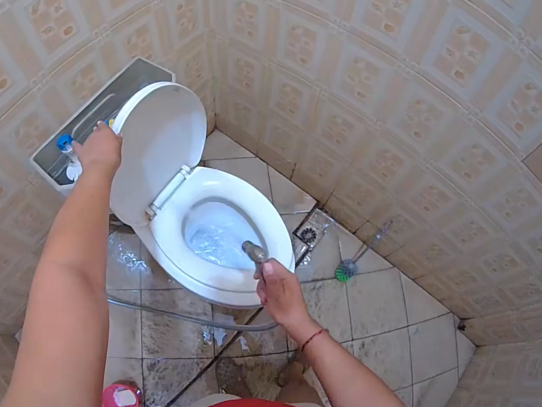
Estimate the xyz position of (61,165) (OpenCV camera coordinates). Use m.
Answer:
(-0.576, -0.103, 0.737)

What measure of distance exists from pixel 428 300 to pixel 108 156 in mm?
1553

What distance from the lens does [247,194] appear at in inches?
38.24

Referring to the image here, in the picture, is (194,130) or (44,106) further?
(194,130)

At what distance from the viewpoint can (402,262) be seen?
4.610 feet

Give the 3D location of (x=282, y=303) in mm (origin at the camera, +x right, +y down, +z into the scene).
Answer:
(21, 151, 466)

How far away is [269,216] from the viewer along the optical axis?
38.40 inches

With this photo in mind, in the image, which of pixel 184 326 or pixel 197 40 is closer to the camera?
pixel 197 40

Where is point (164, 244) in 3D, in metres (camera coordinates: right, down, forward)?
(-0.319, 0.127, 0.924)

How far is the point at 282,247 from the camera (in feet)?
3.155

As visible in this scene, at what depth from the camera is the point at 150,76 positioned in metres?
0.832

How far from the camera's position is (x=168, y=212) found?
943 mm

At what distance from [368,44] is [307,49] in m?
0.203

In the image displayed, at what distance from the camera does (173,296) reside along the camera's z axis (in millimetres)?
1247

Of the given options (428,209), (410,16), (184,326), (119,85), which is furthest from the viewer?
(184,326)

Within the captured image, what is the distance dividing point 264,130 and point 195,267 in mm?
664

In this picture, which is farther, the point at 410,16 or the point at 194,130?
the point at 194,130

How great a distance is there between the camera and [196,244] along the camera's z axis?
1149 millimetres

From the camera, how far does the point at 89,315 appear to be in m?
0.253

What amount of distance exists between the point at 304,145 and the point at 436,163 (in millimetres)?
539

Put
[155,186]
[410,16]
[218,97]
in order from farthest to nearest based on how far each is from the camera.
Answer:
[218,97] > [155,186] > [410,16]

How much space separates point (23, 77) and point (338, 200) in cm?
125.9

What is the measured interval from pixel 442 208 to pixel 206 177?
818mm
